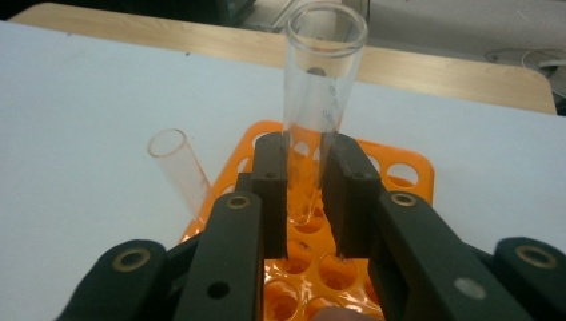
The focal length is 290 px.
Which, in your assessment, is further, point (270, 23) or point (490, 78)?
point (270, 23)

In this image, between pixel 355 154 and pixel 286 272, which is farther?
pixel 286 272

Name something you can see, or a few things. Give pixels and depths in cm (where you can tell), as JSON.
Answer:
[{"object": "leaning tube", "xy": [180, 171], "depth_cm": 11.6}, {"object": "orange rack", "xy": [407, 166], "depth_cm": 18.5}, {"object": "test tube", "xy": [321, 86]}]

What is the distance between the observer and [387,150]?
0.612ft

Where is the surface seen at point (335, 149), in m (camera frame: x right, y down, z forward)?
(0.017, -0.003, 0.091)

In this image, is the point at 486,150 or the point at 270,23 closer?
the point at 486,150

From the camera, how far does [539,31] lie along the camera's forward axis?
4.929ft

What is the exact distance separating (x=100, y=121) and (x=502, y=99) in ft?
1.366

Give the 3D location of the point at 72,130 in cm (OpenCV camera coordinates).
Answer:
(-21.0, -3.0, 28.8)

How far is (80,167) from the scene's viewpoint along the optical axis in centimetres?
25.8

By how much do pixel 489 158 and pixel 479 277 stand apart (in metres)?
0.229

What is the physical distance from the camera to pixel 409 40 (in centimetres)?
152.5

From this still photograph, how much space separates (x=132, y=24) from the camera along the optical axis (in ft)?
1.499

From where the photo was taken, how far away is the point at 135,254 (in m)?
0.060

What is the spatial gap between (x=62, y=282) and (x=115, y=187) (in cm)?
7.6

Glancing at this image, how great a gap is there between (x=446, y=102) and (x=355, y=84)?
88mm

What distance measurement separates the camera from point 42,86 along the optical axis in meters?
0.338

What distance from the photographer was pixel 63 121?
0.298 meters
